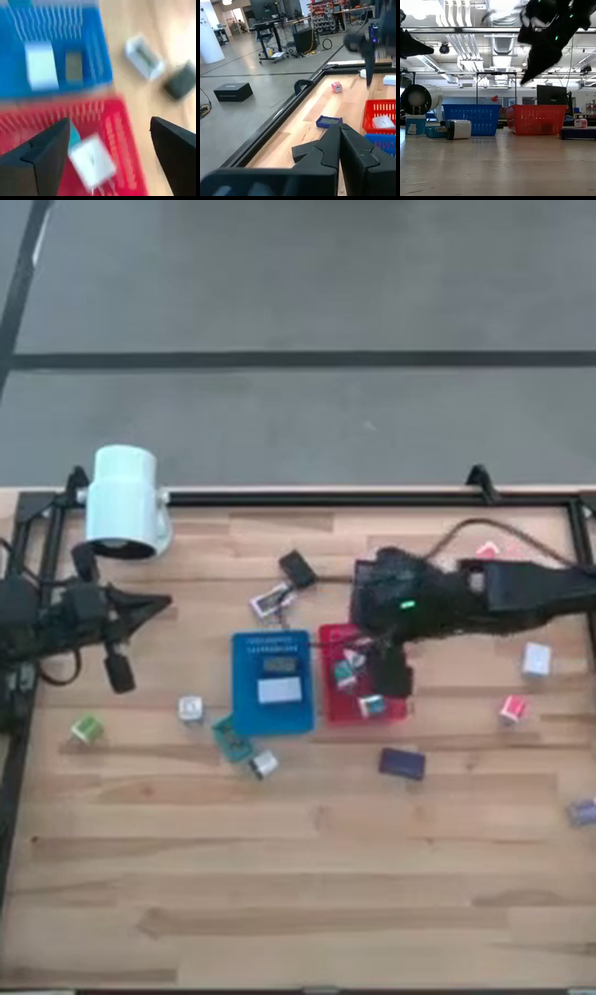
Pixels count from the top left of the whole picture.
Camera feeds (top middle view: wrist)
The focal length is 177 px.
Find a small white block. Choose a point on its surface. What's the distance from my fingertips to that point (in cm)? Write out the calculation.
Where the fingertips would meet: at (339, 130), depth ≈ 11.0 cm
Small white block: at (383, 122), depth ≈ 39.2 cm
Forward = object depth - fingertip depth = 39.2 - 11.0 = 28.2 cm
Right of the fingertips ≈ 12.4 cm
Down from the fingertips ≈ 3.1 cm
Total distance = √(forward² + right² + down²) = √(28.2² + 12.4² + 3.1²) = 31.0 cm
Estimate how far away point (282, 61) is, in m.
4.16
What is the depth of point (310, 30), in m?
4.17
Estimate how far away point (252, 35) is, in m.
6.03
